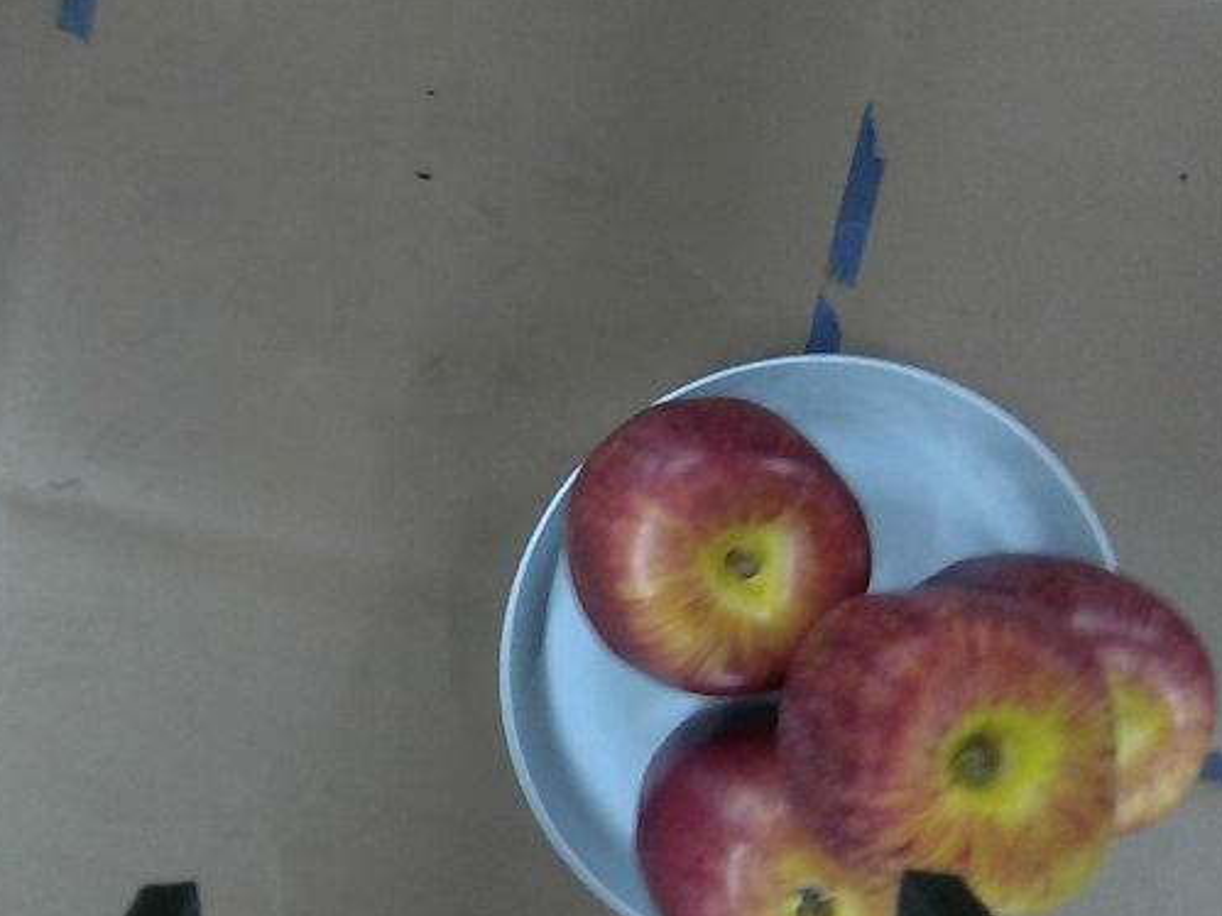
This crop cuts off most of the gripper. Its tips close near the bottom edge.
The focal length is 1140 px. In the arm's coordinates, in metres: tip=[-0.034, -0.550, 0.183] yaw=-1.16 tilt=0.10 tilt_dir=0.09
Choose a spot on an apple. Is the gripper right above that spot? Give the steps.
Apple: at (716, 532)
Going straight down, the gripper lands at: (485, 681)
Error right in the picture ≈ 0.053 m
Error up in the picture ≈ 0.047 m
Picture right, in the arm's axes = (cos(yaw), sin(yaw)) = (cos(-1.16), sin(-1.16)) = (0.399, -0.917)
Picture up, in the arm's axes = (-sin(yaw), cos(yaw)) = (0.917, 0.399)
Move = error right × picture right + error up × picture up = 0.053 × (0.399, -0.917) + 0.047 × (0.917, 0.399) = (0.064, -0.030) m
Goal = tip + move = (-0.034, -0.550) + (0.064, -0.030) = (0.030, -0.580) m
Length of the move = √(0.064² + (-0.030)²) = 0.071 m
Lined up (within 0.02 m)? 0.071 ≥ 0.02, so no
